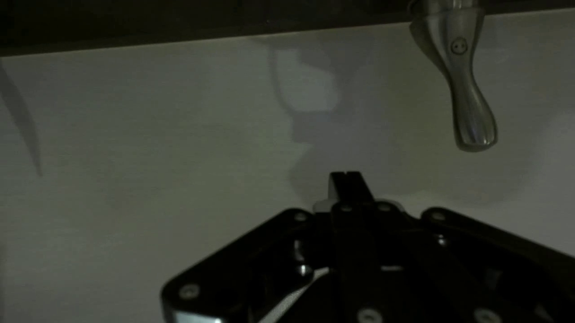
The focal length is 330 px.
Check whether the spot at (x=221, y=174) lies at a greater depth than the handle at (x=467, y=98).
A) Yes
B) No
A
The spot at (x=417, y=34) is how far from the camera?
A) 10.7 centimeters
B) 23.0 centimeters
B
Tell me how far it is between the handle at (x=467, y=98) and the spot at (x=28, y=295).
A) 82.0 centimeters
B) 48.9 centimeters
B
